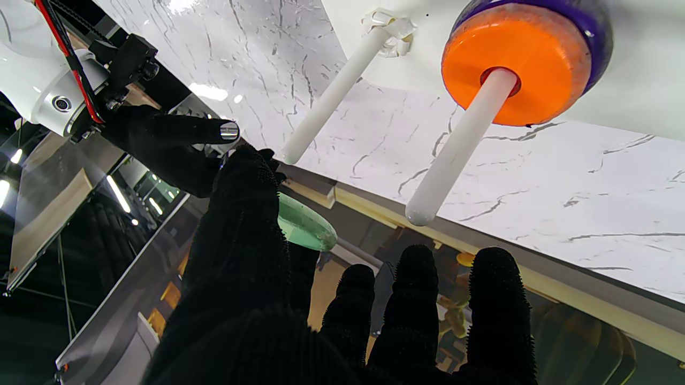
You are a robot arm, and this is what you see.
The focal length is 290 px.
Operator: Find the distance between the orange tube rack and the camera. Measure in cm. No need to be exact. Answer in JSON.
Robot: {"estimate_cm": null}
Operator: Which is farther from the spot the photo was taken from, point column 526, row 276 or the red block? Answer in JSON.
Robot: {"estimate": null}
Operator: Where along the depth axis is the bare rod, counting from the camera? Measure in cm. No need to be exact. Answer in JSON.
Robot: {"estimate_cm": 14}
Operator: How far is point column 460, row 266 away from point column 573, row 270? Measure in cm. No need to be exact. Answer in JSON.
Robot: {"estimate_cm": 18}
